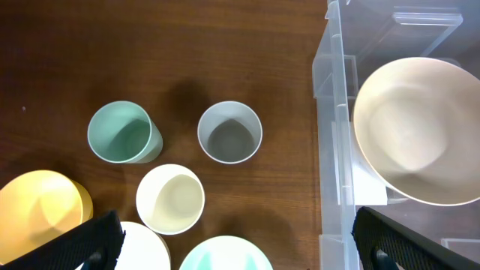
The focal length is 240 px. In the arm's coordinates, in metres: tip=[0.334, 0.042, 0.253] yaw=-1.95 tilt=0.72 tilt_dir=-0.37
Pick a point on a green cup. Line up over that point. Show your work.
Green cup: at (125, 141)
Going straight down, the gripper lands at: (241, 206)
Error right in the picture ≈ -0.174 m
Error up in the picture ≈ 0.092 m
Picture right, in the arm's axes = (cos(yaw), sin(yaw)) = (cos(-1.95), sin(-1.95)) = (-0.370, -0.929)
Picture up, in the arm's axes = (-sin(yaw), cos(yaw)) = (0.929, -0.370)
Move = error right · picture right + error up · picture up = -0.174 · (-0.370, -0.929) + 0.092 · (0.929, -0.370) = (0.150, 0.128) m
Target = tip + move = (0.334, 0.042) + (0.150, 0.128) = (0.484, 0.170) m
Distance to move = √(0.150² + 0.128²) = 0.197 m
Lined up to begin with (within 0.02 m)? 0.197 ≥ 0.02, so no
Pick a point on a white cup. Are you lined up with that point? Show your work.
White cup: at (230, 132)
Going straight down, the gripper lands at: (241, 206)
Error right in the picture ≈ -0.017 m
Error up in the picture ≈ 0.111 m
Picture right, in the arm's axes = (cos(yaw), sin(yaw)) = (cos(-1.95), sin(-1.95)) = (-0.370, -0.929)
Picture up, in the arm's axes = (-sin(yaw), cos(yaw)) = (0.929, -0.370)
Move = error right · picture right + error up · picture up = -0.017 · (-0.370, -0.929) + 0.111 · (0.929, -0.370) = (0.109, -0.025) m
Target = tip + move = (0.334, 0.042) + (0.109, -0.025) = (0.443, 0.017) m
Distance to move = √(0.109² + (-0.025)²) = 0.112 m
Lined up (within 0.02 m)? 0.112 ≥ 0.02, so no
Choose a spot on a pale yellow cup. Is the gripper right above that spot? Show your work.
Pale yellow cup: at (46, 201)
Going straight down, the gripper lands at: (241, 206)
Error right in the picture ≈ -0.280 m
Error up in the picture ≈ 0.004 m
Picture right, in the arm's axes = (cos(yaw), sin(yaw)) = (cos(-1.95), sin(-1.95)) = (-0.370, -0.929)
Picture up, in the arm's axes = (-sin(yaw), cos(yaw)) = (0.929, -0.370)
Move = error right · picture right + error up · picture up = -0.280 · (-0.370, -0.929) + 0.004 · (0.929, -0.370) = (0.107, 0.259) m
Target = tip + move = (0.334, 0.042) + (0.107, 0.259) = (0.441, 0.301) m
Distance to move = √(0.107² + 0.259²) = 0.280 m
Lined up (within 0.02 m)? 0.280 ≥ 0.02, so no
